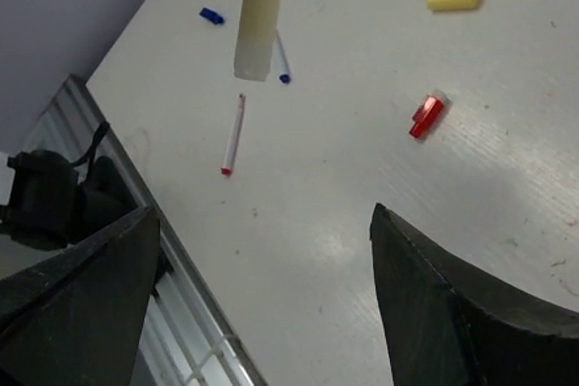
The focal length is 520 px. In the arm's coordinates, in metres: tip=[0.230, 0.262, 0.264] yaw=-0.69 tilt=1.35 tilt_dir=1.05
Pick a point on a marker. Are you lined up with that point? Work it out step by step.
Marker: at (239, 112)
Spot straight below the gripper: (502, 311)
Offset right in the picture ≈ -0.229 m
Offset up in the picture ≈ 0.216 m
Picture right, in the arm's axes = (cos(yaw), sin(yaw)) = (cos(-0.69), sin(-0.69)) = (0.771, -0.637)
Picture up, in the arm's axes = (-sin(yaw), cos(yaw)) = (0.637, 0.771)
Move = offset right · picture right + offset up · picture up = -0.229 · (0.771, -0.637) + 0.216 · (0.637, 0.771) = (-0.039, 0.312) m
Goal = tip + move = (0.230, 0.262) + (-0.039, 0.312) = (0.191, 0.574) m
Distance to move = √((-0.039)² + 0.312²) = 0.314 m
Lined up (within 0.02 m)? 0.314 ≥ 0.02, so no
